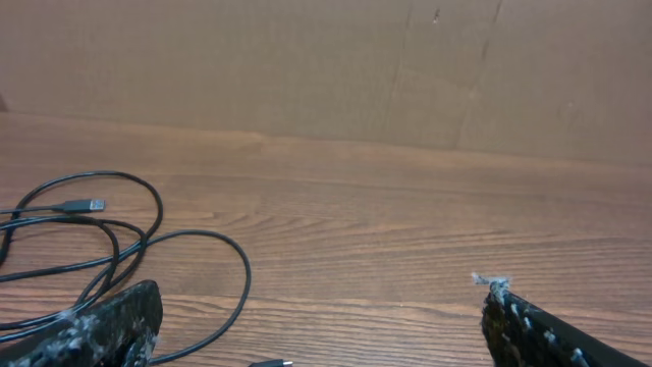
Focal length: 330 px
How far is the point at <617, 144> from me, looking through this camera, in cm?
65.5 cm
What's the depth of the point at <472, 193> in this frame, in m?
0.499 m
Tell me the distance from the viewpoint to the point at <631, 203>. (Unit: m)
0.523 m
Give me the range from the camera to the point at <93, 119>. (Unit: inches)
23.0 in
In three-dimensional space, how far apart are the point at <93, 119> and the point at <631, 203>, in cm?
91.7 cm
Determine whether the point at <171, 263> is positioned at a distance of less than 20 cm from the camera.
no
